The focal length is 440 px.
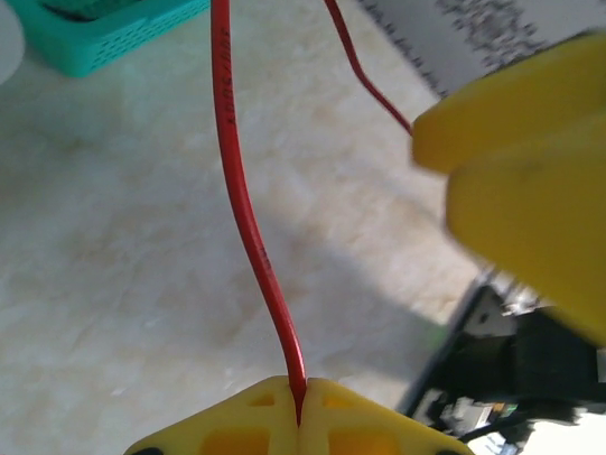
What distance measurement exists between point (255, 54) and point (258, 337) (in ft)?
0.93

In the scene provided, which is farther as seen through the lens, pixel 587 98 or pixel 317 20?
pixel 317 20

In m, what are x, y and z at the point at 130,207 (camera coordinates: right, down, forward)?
(-0.138, -0.016, 0.350)

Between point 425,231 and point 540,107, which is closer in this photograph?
point 540,107

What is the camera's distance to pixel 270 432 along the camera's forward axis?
69 mm

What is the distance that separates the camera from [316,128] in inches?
18.19

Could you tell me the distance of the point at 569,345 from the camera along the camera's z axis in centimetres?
33.1

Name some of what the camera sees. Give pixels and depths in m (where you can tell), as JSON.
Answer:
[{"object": "red cable", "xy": [244, 204]}, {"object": "teal basket", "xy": [90, 26], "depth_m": 0.267}]

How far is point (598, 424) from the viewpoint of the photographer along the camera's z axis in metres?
0.53

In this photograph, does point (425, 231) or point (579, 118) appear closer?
point (579, 118)

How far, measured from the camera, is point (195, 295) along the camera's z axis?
352mm

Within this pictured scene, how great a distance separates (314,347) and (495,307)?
0.769ft

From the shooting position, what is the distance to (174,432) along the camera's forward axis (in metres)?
0.07

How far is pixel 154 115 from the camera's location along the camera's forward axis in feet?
1.26

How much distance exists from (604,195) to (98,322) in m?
0.33

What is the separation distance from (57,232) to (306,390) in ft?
0.98

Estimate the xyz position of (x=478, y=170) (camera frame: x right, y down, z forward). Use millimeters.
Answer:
(30, -10, 76)

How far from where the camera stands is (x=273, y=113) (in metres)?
0.44
